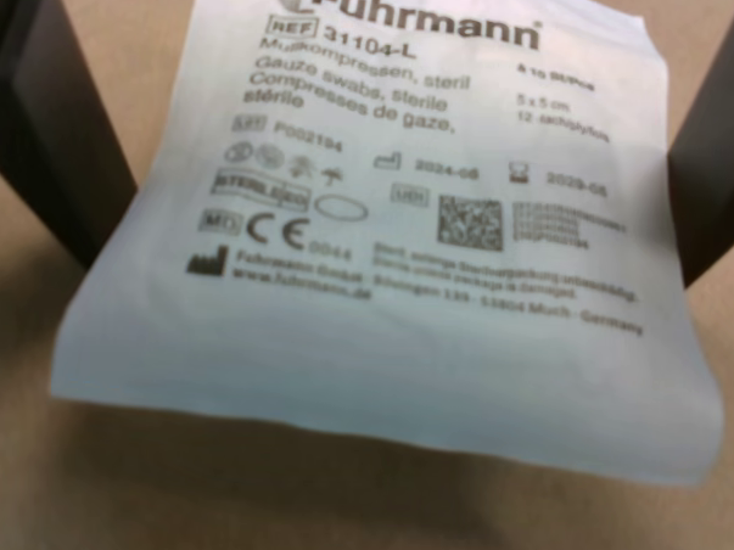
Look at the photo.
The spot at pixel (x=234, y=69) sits 4 inches from the camera.
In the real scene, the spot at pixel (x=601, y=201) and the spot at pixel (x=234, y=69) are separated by 2 inches, point to point.
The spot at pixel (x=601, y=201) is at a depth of 4 inches.
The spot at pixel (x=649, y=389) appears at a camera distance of 3 inches.
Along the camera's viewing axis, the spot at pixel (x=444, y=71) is 4 inches out.
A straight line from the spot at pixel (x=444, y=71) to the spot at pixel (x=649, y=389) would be 2 inches long.
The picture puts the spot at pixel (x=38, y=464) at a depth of 4 inches.
